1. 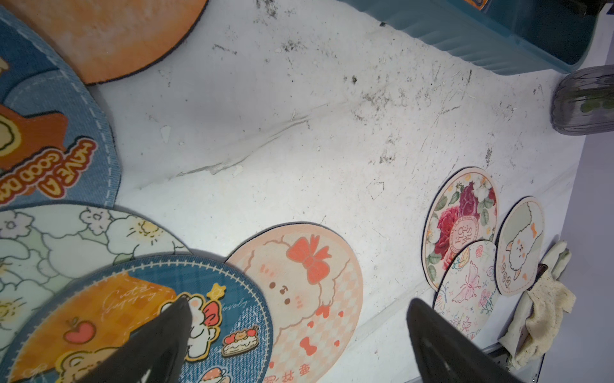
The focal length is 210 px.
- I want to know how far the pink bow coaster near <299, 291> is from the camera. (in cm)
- The pink bow coaster near <299, 291> appears at a camera distance of 21.7 centimetres.
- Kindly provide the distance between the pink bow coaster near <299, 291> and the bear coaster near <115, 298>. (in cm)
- The distance of the pink bow coaster near <299, 291> from the bear coaster near <115, 298> is about 14.6 centimetres.
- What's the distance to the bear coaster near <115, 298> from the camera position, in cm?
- Judging by eye, the bear coaster near <115, 298> is 15.2 centimetres from the camera.
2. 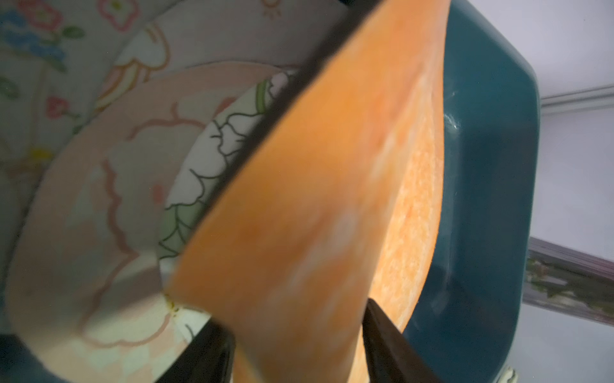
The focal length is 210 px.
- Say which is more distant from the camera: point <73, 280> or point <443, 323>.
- When point <73, 280> and point <443, 323> are compared by camera distance, the farther is point <443, 323>.
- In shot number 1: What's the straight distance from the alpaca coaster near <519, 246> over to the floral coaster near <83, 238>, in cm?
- In the real scene, the alpaca coaster near <519, 246> and the floral coaster near <83, 238> are separated by 60.6 centimetres, point to point.
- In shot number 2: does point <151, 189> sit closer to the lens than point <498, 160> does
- yes
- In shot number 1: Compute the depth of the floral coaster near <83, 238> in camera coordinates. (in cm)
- Looking through the camera, the floral coaster near <83, 238> is about 14.1 centimetres away.
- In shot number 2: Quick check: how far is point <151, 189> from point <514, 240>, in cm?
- The 3D distance between point <151, 189> and point <514, 240> comes to 30.0 centimetres.
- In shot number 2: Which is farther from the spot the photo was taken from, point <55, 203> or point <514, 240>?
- Of point <55, 203> and point <514, 240>, the more remote from the camera is point <514, 240>.
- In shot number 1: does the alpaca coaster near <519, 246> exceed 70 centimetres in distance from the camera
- no
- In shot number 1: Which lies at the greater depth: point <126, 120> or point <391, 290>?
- Seen from the camera, of point <126, 120> and point <391, 290> the further one is point <391, 290>.
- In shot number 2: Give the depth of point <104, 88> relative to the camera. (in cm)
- From where the picture was taken, point <104, 88> is about 6.7 centimetres away.
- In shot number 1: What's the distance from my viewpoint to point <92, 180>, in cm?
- The distance between the lens and point <92, 180> is 13.8 centimetres.
